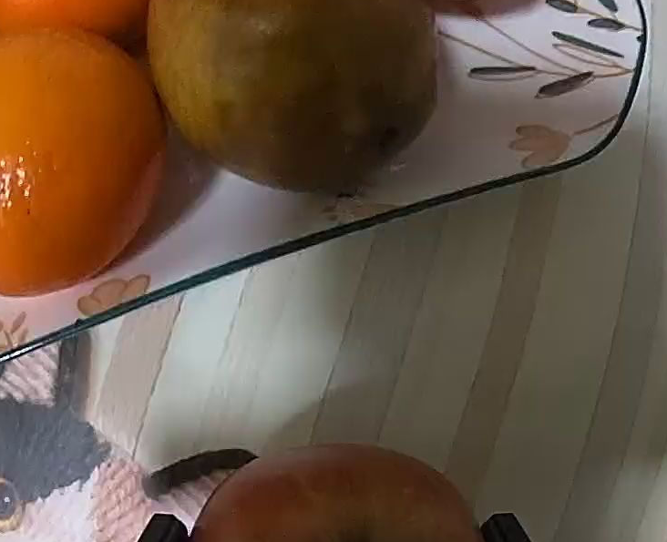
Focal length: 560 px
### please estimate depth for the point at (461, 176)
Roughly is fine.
0.13 m.

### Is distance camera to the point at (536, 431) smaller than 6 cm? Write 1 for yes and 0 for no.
0

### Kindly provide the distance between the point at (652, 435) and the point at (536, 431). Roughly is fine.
0.04 m.

